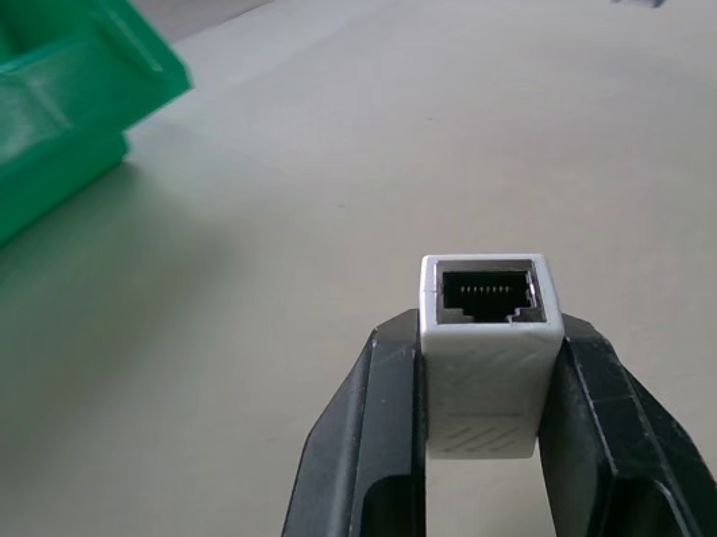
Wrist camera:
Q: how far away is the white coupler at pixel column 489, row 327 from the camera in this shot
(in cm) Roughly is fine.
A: About 8 cm
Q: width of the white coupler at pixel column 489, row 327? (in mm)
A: About 19 mm
